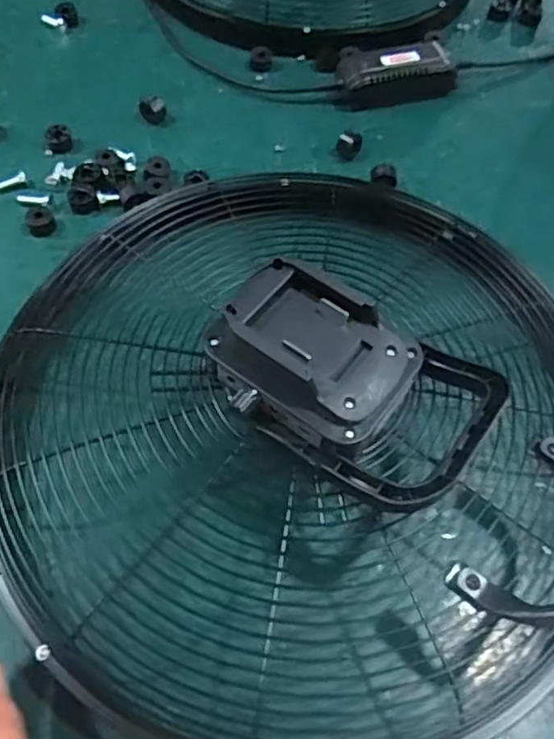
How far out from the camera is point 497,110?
71.2cm

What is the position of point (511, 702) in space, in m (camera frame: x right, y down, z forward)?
(0.135, 0.192, 0.386)

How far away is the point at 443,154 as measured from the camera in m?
0.67

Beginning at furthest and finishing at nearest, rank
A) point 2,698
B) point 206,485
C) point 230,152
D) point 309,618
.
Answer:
point 230,152 > point 206,485 > point 309,618 > point 2,698

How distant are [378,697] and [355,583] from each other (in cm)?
6.5

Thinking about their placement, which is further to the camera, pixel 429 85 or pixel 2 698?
pixel 429 85

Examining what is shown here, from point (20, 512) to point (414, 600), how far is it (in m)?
0.26

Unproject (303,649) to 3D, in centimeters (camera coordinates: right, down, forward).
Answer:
(1.6, 17.2, 40.6)

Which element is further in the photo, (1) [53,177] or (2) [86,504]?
(1) [53,177]

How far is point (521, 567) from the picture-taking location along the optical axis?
17.17 inches

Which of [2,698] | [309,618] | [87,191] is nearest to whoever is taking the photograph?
[2,698]

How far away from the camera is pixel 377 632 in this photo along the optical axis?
1.344ft

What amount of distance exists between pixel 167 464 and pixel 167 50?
1.676ft

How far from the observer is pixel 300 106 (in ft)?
2.28

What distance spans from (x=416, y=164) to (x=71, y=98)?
1.218 feet

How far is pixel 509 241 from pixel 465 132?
0.16 m

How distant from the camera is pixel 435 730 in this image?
0.39 meters

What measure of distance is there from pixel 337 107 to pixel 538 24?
0.32 m

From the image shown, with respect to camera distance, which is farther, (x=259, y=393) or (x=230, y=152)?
(x=230, y=152)

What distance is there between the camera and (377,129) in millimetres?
679

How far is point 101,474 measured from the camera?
17.82 inches

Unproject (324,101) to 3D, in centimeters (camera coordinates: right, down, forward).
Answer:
(5.2, -29.8, 70.0)

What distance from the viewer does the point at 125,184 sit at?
0.59m
